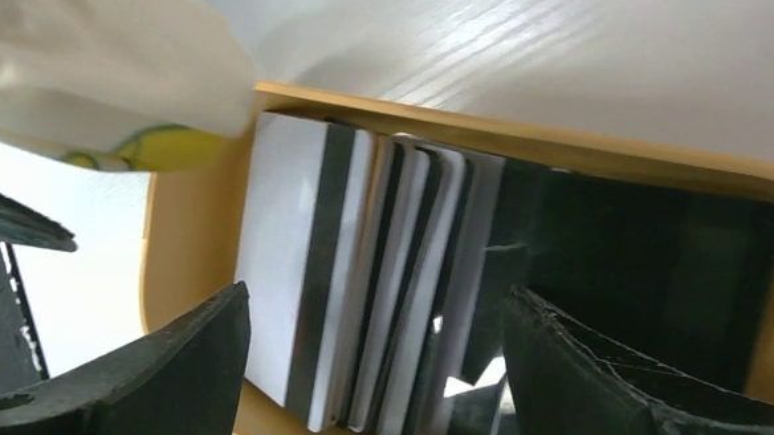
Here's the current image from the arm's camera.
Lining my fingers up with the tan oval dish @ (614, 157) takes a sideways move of 5.1 cm right.
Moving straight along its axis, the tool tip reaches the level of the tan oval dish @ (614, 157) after 0.6 cm.
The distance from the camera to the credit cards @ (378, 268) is 16.0 cm.
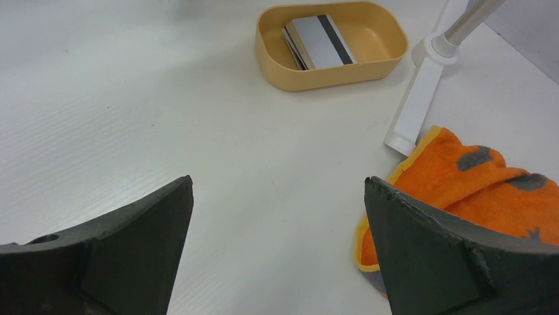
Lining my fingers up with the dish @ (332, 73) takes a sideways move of 6.0 cm right.
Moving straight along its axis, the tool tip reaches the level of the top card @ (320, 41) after 24.7 cm.
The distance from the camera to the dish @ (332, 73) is 34.6 cm.
